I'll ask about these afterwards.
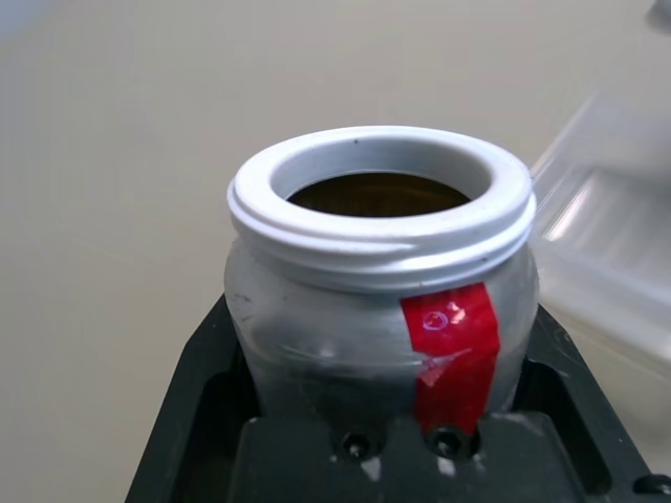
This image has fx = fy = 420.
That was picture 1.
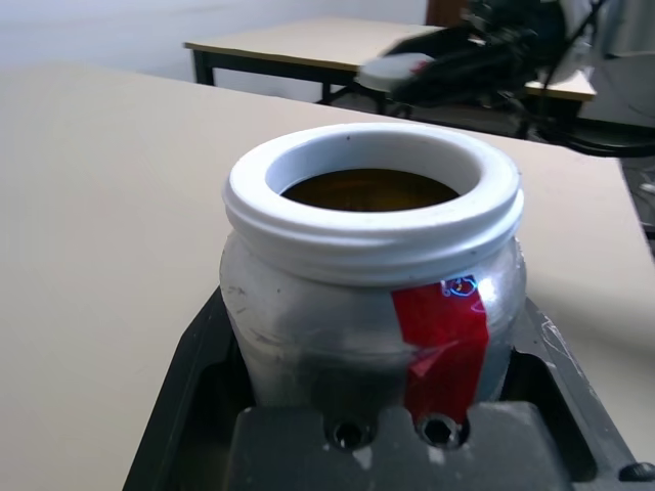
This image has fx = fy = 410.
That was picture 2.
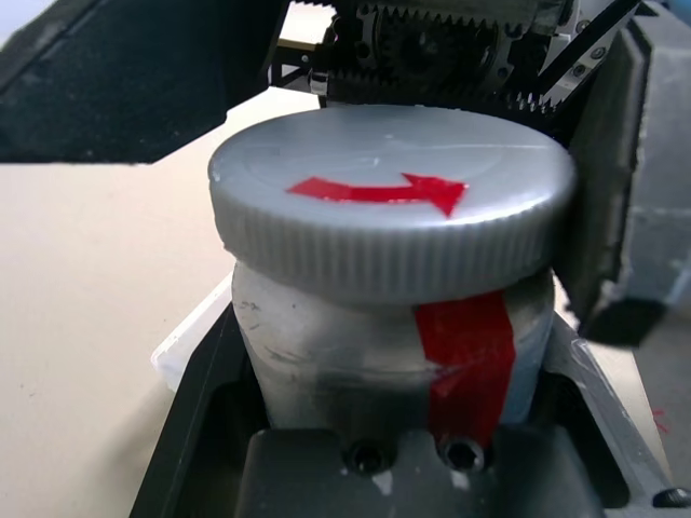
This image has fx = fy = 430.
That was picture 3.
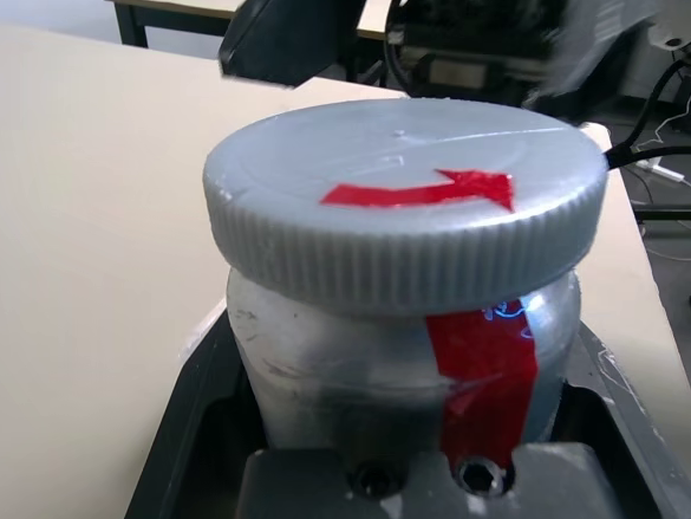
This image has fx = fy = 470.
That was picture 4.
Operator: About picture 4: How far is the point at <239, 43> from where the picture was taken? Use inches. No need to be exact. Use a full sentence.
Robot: From the lens, the point at <239, 43> is about 5 inches away.
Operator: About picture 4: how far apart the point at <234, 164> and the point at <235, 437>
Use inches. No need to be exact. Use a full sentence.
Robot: As the crow flies, the point at <234, 164> to the point at <235, 437> is 2 inches.
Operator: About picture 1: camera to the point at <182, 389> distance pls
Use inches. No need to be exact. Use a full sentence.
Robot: From the lens, the point at <182, 389> is about 3 inches away.
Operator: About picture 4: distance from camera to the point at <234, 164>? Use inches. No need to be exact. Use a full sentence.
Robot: The image puts the point at <234, 164> at a depth of 3 inches.
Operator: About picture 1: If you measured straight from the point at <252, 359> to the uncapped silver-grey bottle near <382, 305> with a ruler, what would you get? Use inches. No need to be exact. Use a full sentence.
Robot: Going straight from the point at <252, 359> to the uncapped silver-grey bottle near <382, 305> covers 1 inch.
